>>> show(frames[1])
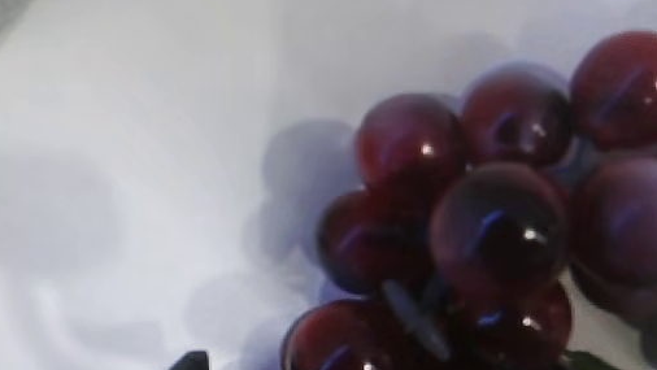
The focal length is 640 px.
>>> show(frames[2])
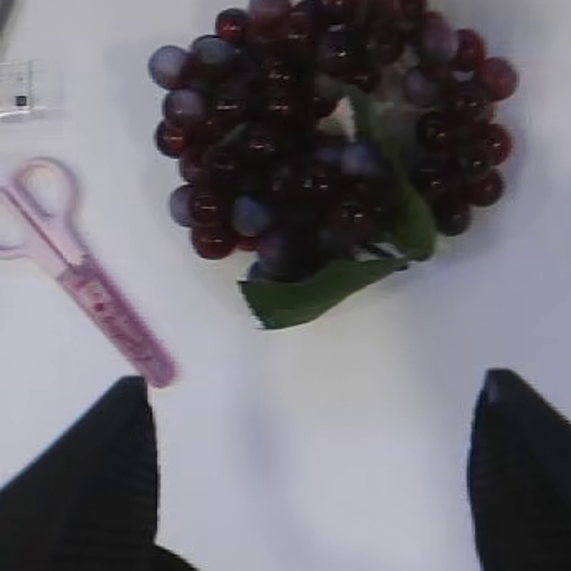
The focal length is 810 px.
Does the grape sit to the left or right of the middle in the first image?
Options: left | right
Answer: right
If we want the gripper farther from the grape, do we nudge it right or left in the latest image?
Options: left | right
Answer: right
